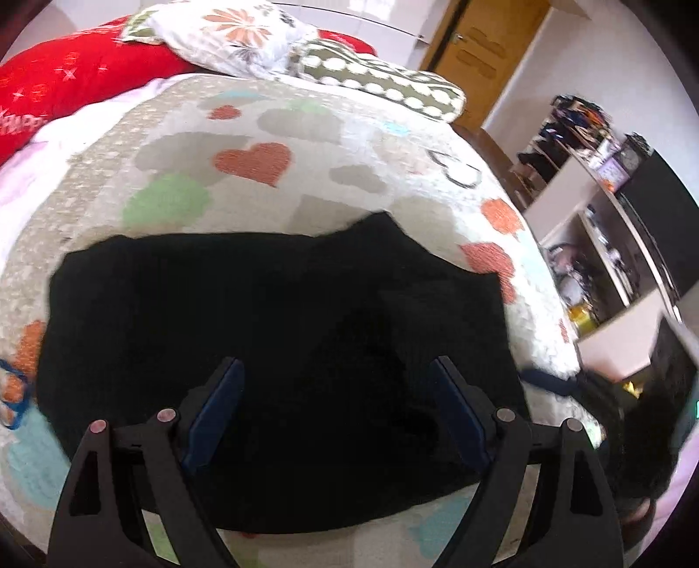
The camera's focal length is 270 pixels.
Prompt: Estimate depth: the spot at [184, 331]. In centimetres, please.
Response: Approx. 14.0 centimetres.

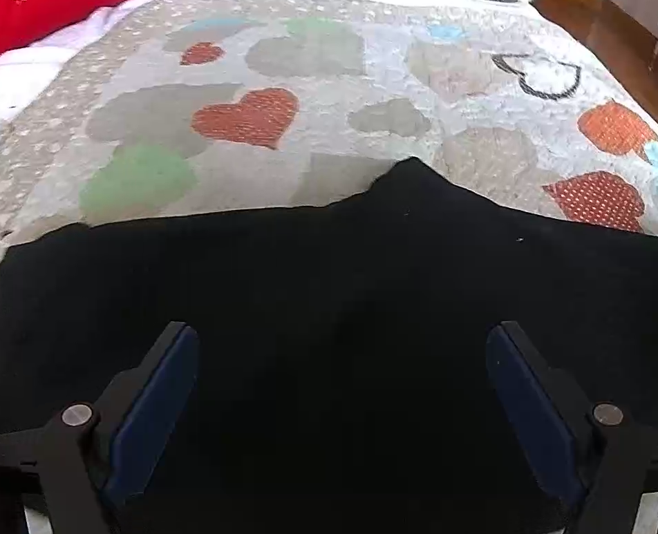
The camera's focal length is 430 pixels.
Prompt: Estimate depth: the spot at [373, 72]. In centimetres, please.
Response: Approx. 39.2 centimetres.

